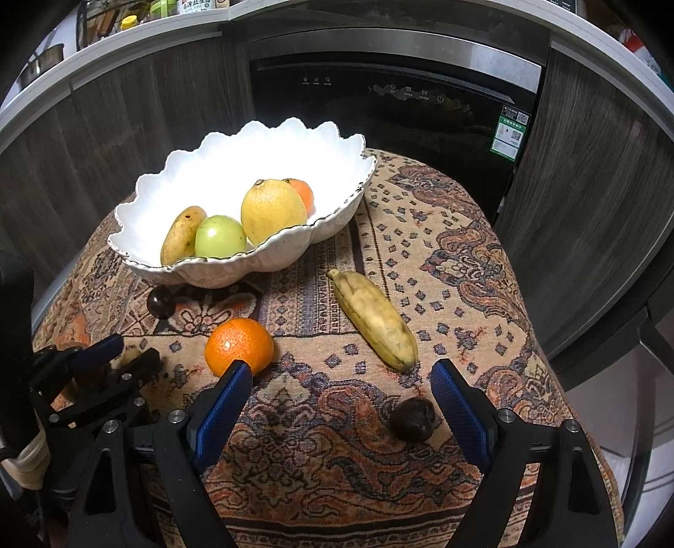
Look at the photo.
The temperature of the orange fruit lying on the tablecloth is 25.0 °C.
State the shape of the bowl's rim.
Wavy and scalloped.
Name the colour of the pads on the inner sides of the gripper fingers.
Dark blue.
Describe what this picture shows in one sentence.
A robot gripper reaches over a patterned cloth-covered table holding a bowl of fruit, with more fruit lying loose on the cloth and kitchen cabinets behind.
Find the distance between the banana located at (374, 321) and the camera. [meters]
It's about 0.167 m away.
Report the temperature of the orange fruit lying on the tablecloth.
The temperature of the orange fruit on the tablecloth is 25.0 °C.
